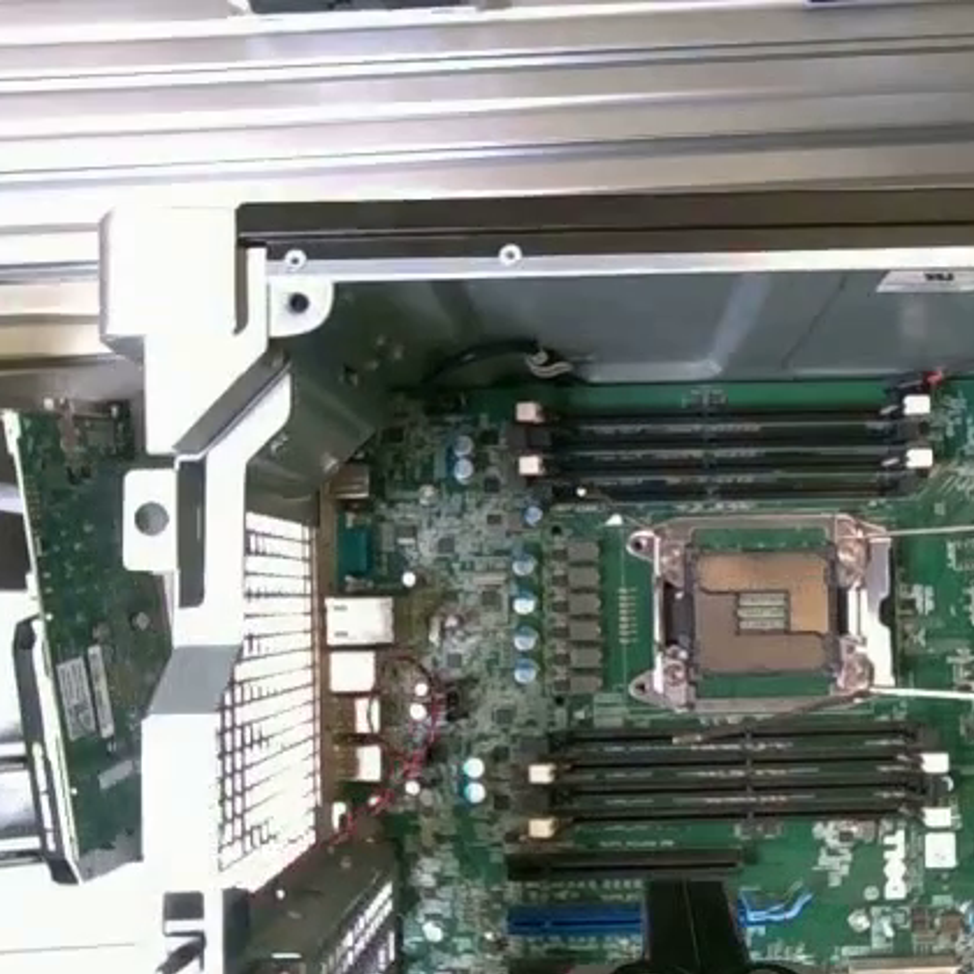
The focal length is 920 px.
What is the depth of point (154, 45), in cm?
38.6
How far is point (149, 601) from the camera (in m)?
0.342
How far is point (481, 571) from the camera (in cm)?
35.9
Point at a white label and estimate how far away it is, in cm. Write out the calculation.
Pixel: (77, 699)
Endpoints: (70, 658), (82, 736)
Apparent size = √((82 - 70)² + (736 - 658)²) = 79 px
Actual size ≈ 2.6 cm
Depth = focal length × actual size / apparent size = 920 × 2.6 / 79 = 30.3 cm
